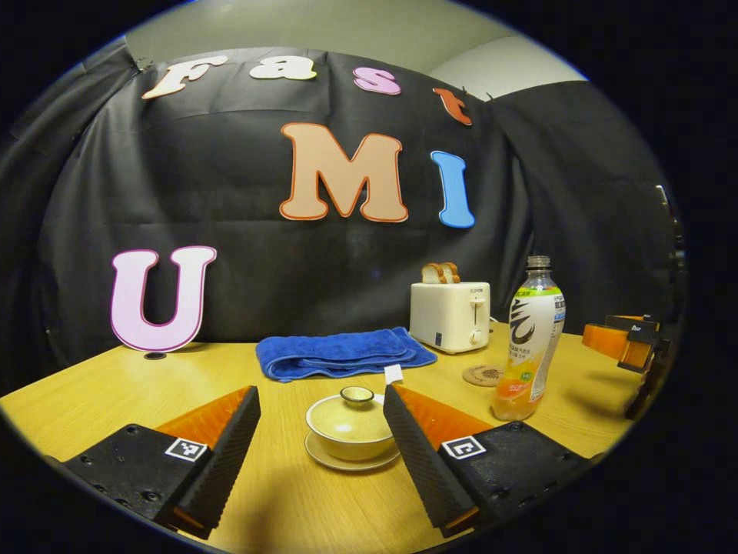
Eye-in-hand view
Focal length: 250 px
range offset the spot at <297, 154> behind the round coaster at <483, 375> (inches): 7
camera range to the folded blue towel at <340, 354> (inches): 17
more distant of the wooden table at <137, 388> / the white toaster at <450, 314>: white toaster
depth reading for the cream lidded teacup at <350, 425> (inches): 6
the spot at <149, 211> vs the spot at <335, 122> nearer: spot at <149, 211>
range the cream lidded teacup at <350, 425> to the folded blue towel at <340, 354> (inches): 12
